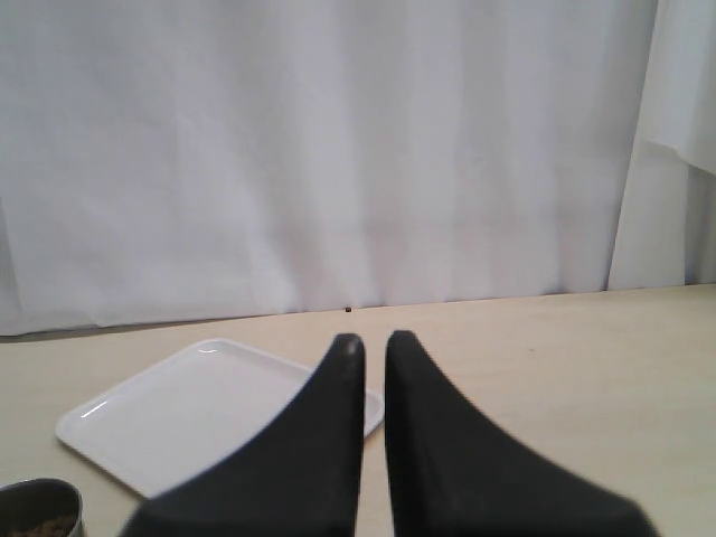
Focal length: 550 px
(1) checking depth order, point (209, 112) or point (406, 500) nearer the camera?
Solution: point (406, 500)
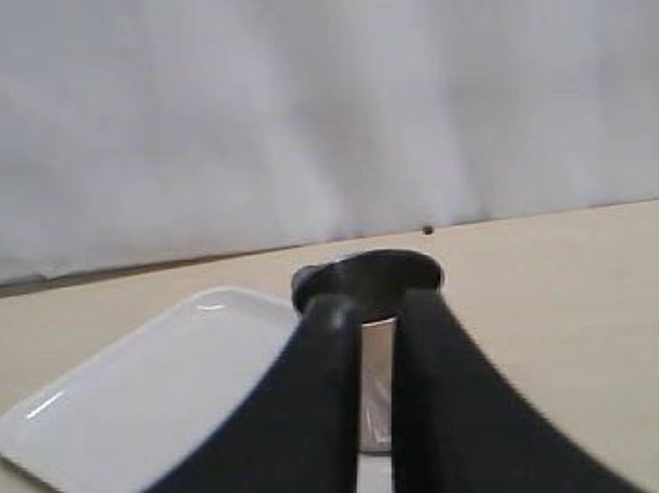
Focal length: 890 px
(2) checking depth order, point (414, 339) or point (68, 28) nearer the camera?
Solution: point (414, 339)
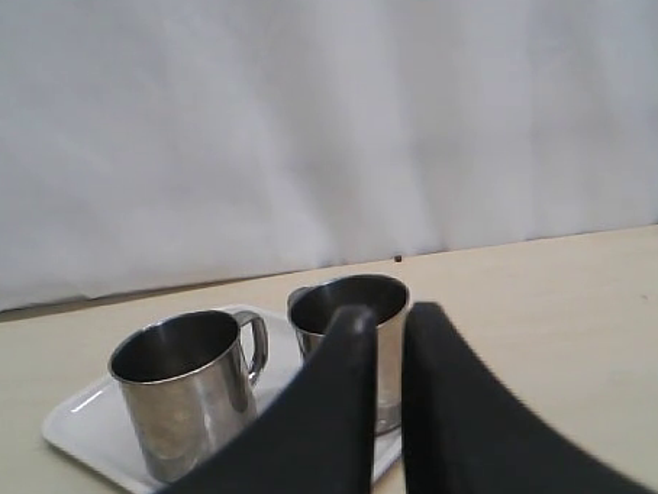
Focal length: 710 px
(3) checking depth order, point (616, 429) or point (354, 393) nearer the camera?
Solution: point (354, 393)
